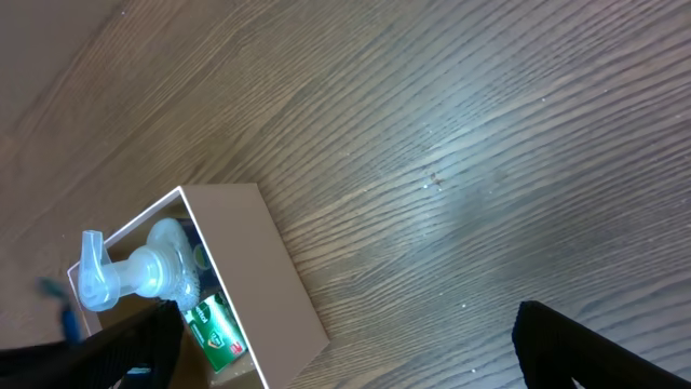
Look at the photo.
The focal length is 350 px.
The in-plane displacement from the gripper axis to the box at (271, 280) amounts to 6.8 cm left and 13.9 cm down.
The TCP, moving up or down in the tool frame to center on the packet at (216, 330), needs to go 22.7 cm down.
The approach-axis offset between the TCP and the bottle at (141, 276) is 14.9 cm.
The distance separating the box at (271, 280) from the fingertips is 24.6 cm.
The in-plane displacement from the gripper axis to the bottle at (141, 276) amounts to 15.8 cm left and 10.1 cm down.
